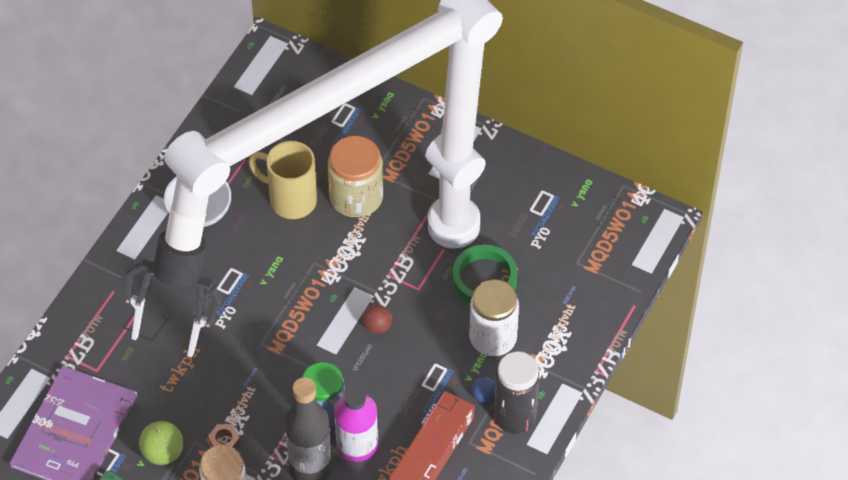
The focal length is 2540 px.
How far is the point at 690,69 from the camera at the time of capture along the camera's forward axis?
3.582 meters

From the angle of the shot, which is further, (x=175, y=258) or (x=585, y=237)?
(x=585, y=237)

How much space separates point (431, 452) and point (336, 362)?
0.220 meters

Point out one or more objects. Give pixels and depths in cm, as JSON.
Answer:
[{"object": "bottle", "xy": [307, 434], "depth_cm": 346.5}, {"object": "jar", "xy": [516, 392], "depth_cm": 353.0}]

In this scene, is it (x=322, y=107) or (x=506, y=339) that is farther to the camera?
(x=506, y=339)

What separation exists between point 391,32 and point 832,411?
3.604 feet

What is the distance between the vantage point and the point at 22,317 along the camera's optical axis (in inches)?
176.83

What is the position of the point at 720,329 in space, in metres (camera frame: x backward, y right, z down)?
(-4.482, 0.523, 0.158)

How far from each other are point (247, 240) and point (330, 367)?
319mm

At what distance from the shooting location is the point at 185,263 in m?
3.373

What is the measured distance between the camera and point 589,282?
3.772 metres

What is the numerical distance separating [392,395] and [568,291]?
0.314m

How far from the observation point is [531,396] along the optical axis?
3.550m

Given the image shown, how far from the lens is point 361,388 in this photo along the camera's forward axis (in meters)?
3.674

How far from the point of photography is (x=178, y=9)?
4.864 metres

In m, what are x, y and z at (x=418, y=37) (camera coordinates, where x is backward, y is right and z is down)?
(-3.367, -0.007, -0.268)

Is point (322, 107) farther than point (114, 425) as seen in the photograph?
No

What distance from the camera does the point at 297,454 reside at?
3.514 metres
